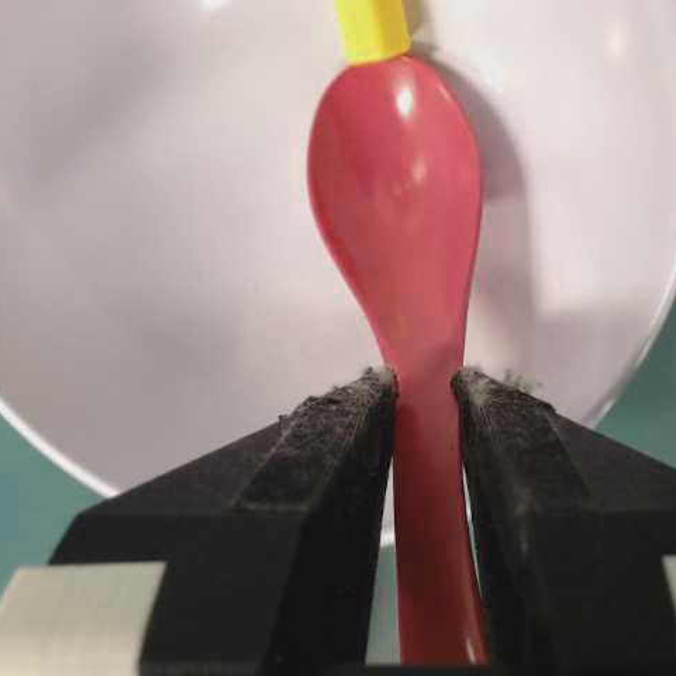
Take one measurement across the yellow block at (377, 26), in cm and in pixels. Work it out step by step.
Actual size ≈ 1.3 cm
Edge pixels: (343, 33), (405, 22)
Apparent size = √((405 - 343)² + (33 - 22)²) = 63 px
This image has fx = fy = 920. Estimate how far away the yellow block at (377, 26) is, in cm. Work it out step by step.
Distance = focal length · actual size / apparent size = 920 · 1.3 / 63 = 19.0 cm
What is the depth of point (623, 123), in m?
0.166
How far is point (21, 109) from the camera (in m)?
0.181
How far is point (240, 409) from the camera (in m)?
0.198
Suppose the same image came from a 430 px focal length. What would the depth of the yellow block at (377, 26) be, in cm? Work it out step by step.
Distance = focal length · actual size / apparent size = 430 · 1.3 / 63 = 8.9 cm
